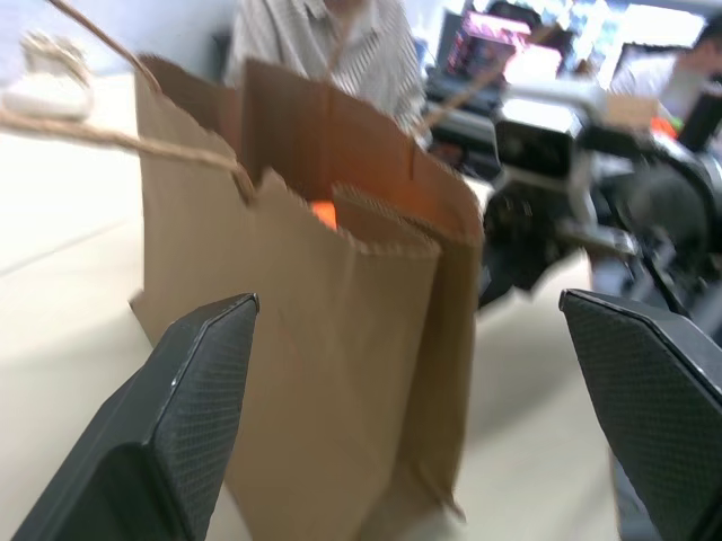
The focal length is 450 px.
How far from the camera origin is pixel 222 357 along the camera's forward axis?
7.8 cm

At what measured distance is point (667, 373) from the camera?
6.7 centimetres

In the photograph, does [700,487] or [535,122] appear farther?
[535,122]

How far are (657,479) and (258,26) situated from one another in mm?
1015

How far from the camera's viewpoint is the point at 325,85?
0.211 metres

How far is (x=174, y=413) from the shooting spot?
0.197 ft

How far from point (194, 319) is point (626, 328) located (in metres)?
0.076

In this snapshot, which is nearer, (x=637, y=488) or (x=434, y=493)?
(x=637, y=488)

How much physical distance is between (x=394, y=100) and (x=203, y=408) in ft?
3.174

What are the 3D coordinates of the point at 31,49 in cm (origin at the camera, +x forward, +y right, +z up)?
(67.9, -50.4, 34.6)

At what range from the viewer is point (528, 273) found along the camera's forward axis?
25.6 centimetres

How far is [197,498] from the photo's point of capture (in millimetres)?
65

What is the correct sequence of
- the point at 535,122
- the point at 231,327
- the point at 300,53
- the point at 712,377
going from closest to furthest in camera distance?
the point at 712,377 < the point at 231,327 < the point at 535,122 < the point at 300,53

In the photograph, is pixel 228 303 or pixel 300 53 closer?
pixel 228 303

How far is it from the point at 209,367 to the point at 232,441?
0.018 m

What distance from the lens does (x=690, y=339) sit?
6.9 centimetres

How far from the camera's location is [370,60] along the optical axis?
92.3cm

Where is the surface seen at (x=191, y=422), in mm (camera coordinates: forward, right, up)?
(64, -24, -22)

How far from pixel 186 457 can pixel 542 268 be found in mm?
236

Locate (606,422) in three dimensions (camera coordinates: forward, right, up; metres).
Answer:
(0.084, 0.047, -0.028)

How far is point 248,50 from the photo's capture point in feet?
2.959

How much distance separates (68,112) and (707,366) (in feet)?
2.378

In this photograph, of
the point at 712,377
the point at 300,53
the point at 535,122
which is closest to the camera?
the point at 712,377
